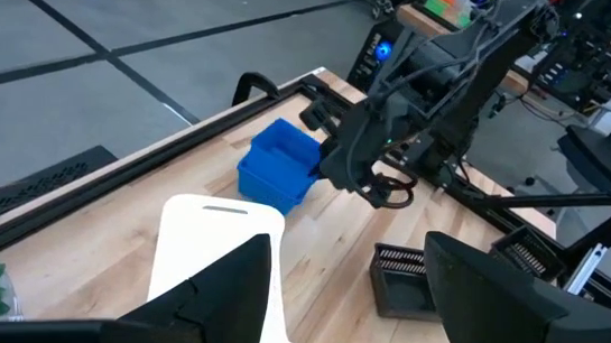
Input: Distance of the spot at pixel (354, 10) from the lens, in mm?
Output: approximately 4398 mm
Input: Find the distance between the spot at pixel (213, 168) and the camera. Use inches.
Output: approximately 24.9 in
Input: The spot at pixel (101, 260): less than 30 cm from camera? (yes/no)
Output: no
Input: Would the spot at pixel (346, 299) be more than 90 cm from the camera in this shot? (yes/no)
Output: no
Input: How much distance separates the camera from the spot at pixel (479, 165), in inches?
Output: approximately 105.1 in
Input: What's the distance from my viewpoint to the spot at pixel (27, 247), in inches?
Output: approximately 17.0 in
